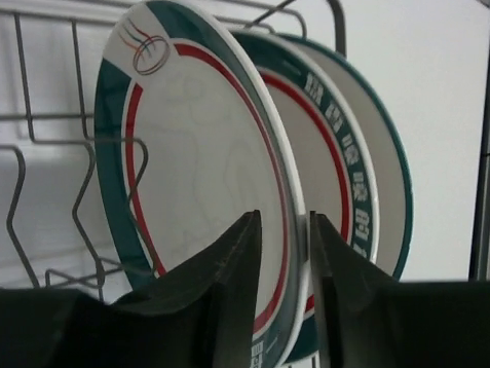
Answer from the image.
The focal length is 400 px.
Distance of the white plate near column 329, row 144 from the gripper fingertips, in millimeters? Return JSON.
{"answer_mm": 67}
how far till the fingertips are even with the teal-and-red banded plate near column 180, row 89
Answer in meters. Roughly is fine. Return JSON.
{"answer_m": 0.07}
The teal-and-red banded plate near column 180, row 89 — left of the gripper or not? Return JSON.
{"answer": true}
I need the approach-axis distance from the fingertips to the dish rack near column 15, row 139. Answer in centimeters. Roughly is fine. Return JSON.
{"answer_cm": 10}
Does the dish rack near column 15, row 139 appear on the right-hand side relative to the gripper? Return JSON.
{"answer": false}
